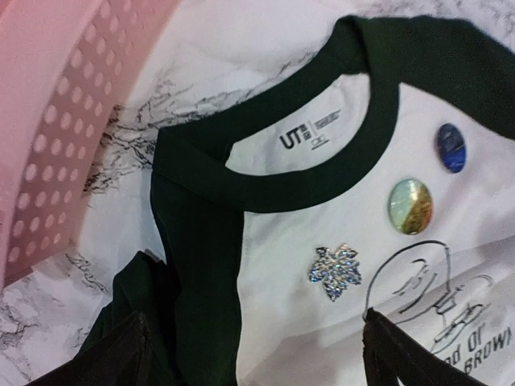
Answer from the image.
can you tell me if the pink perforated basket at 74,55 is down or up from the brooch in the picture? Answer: up
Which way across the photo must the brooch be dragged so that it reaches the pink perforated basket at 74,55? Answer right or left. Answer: left
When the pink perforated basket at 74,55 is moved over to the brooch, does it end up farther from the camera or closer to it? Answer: farther
